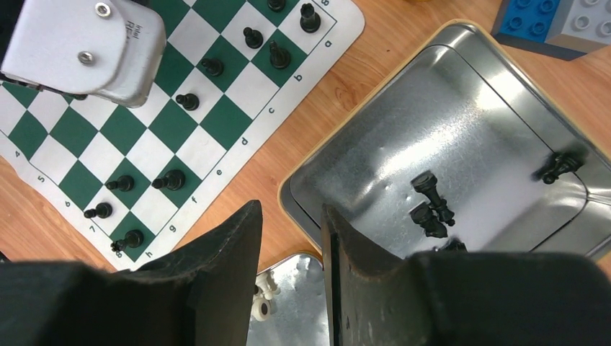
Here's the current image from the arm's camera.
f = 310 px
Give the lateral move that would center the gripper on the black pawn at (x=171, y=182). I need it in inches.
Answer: Left by 4.4 in
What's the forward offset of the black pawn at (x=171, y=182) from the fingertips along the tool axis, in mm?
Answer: 88 mm
